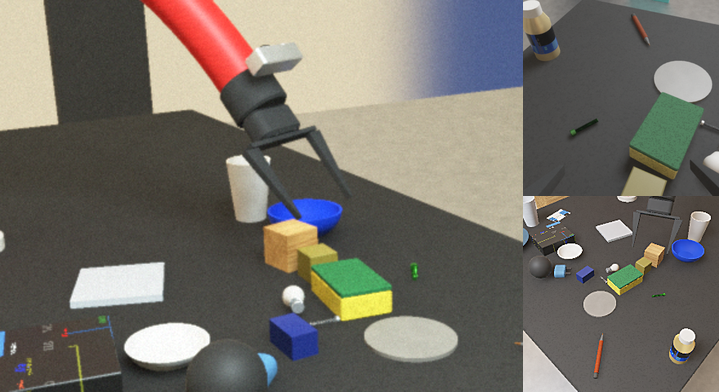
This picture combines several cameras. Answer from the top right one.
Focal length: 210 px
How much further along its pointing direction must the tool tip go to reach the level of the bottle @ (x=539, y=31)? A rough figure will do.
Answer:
about 17 cm
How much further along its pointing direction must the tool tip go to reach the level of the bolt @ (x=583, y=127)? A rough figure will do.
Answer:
about 11 cm
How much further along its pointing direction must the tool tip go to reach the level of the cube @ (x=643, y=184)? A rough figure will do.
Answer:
about 4 cm
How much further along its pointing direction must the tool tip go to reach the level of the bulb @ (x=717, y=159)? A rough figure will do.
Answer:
about 6 cm
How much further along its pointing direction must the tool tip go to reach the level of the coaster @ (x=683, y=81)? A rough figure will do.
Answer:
about 17 cm
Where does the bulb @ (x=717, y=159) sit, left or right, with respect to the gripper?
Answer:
right
